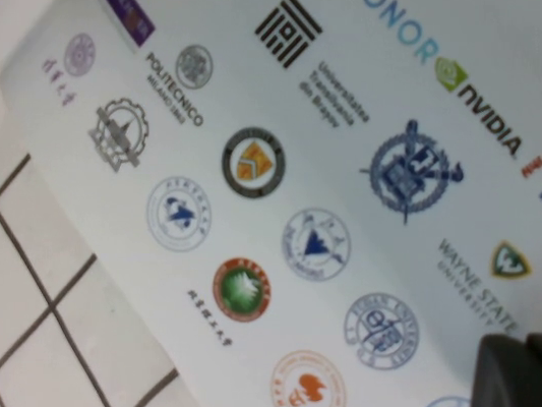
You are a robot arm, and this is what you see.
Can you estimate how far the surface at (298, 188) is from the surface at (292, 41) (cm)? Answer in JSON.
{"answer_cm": 3.5}

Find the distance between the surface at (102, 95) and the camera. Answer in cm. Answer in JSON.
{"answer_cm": 17.3}

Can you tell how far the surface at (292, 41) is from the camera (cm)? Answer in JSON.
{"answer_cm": 14.7}

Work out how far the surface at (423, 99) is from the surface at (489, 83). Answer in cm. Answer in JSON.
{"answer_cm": 1.4}

